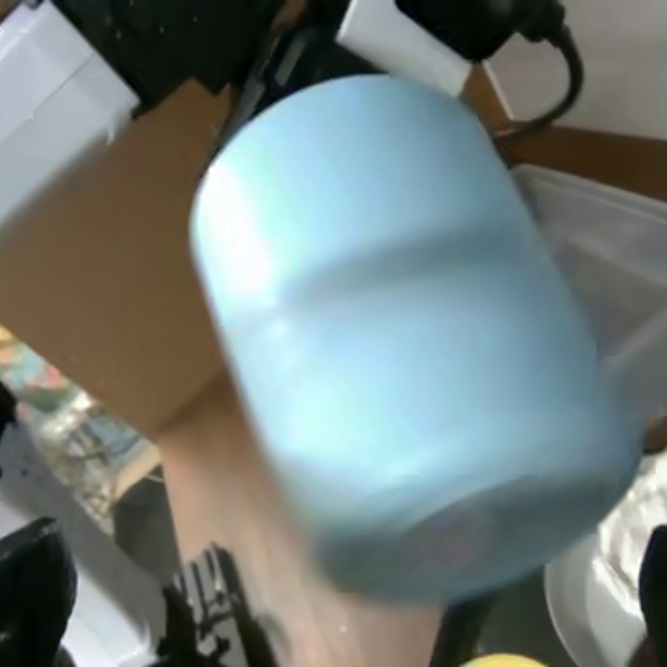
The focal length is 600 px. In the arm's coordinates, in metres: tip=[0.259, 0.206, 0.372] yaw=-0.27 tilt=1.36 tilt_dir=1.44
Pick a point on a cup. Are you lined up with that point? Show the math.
Cup: pixel (397, 334)
Going straight down, the gripper lands: below the picture
Error right in the picture ≈ 0.013 m
Error up in the picture ≈ 0.038 m
Picture right, in the arm's axes = (cos(yaw), sin(yaw)) = (cos(-0.27), sin(-0.27)) = (0.964, -0.267)
Picture up, in the arm's axes = (-sin(yaw), cos(yaw)) = (0.267, 0.964)
Move = error right × picture right + error up × picture up = 0.013 × (0.964, -0.267) + 0.038 × (0.267, 0.964) = (0.023, 0.033) m
Goal = tip + move = (0.259, 0.206) + (0.023, 0.033) = (0.282, 0.239) m
Length of the move = √(0.023² + 0.033²) = 0.040 m
Lined up (within 0.02 m)? 0.040 ≥ 0.02, so no
